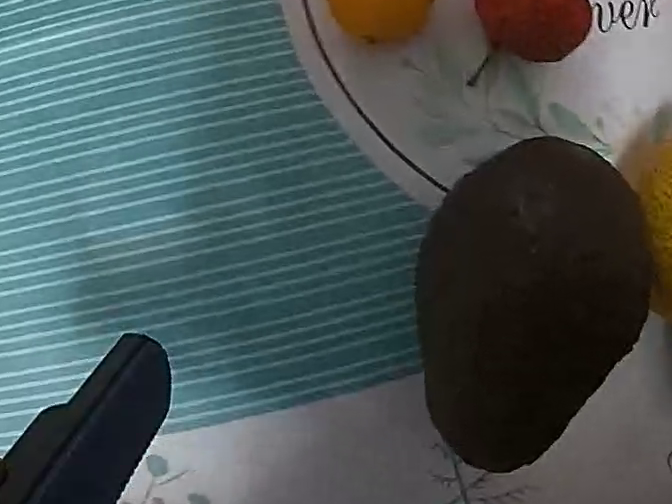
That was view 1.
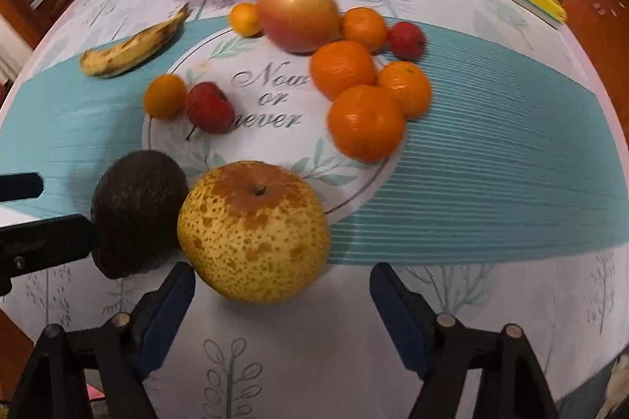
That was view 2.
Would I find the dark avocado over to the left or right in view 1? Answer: right
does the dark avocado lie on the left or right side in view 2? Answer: left
